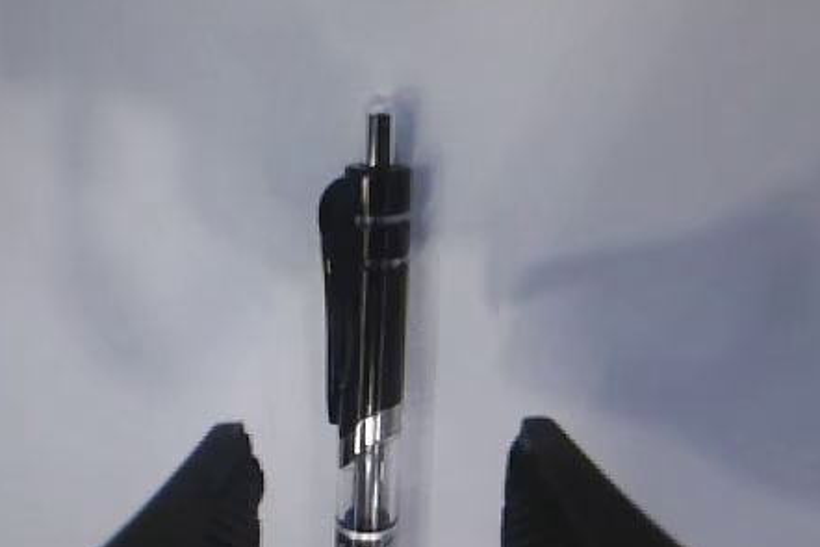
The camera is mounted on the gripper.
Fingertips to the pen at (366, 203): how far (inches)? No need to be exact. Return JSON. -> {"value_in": 2}
